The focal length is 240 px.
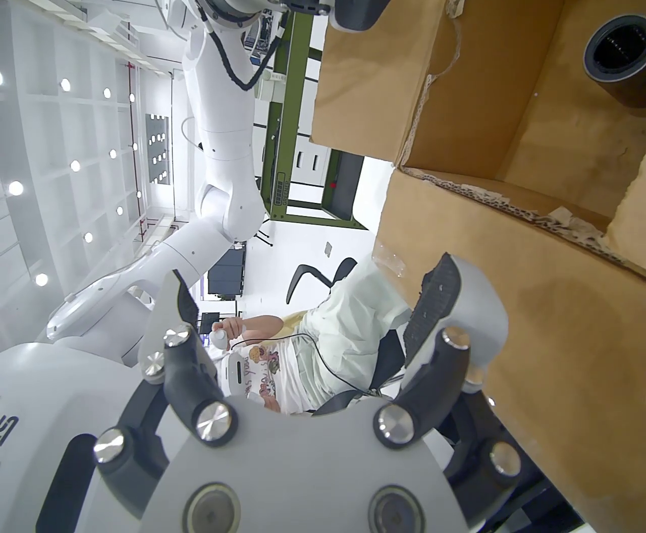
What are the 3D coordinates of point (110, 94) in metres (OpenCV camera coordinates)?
(-4.739, -3.761, 5.099)

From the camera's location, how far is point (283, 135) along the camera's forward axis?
28.73 inches

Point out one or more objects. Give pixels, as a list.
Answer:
- cylinder [612,51]

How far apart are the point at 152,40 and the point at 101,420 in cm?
783.6

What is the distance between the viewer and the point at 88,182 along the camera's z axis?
4.875 meters

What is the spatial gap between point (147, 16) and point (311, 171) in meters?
5.398

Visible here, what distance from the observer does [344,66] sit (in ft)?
0.826

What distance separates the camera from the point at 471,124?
253 millimetres

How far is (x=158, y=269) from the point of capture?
1.127 feet

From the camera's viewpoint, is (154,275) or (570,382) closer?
(570,382)

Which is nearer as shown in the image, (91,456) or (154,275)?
(91,456)

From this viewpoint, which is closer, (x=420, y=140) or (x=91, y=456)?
(x=91, y=456)

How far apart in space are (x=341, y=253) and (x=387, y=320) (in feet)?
4.530

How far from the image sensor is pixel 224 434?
0.053 m

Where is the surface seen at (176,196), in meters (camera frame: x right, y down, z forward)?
(-3.767, -1.658, 6.351)

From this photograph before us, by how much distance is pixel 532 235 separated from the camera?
0.136 metres

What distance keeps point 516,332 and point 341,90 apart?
0.926ft

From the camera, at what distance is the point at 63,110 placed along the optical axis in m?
3.933
